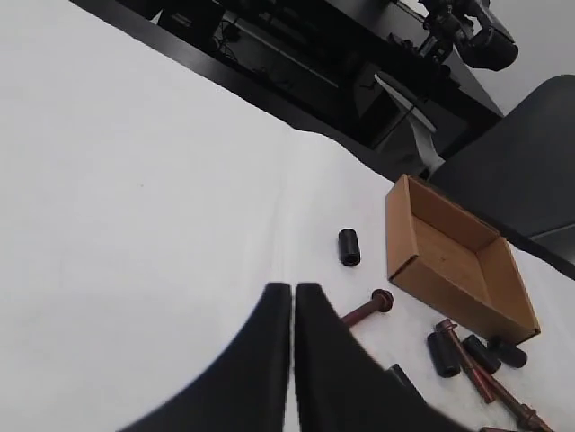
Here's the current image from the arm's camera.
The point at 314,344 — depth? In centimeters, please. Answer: 8.5
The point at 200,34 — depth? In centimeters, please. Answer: 155.0
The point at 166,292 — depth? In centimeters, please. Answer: 27.8
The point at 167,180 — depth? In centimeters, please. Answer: 35.3
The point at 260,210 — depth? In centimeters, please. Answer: 39.0
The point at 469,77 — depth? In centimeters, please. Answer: 158.5
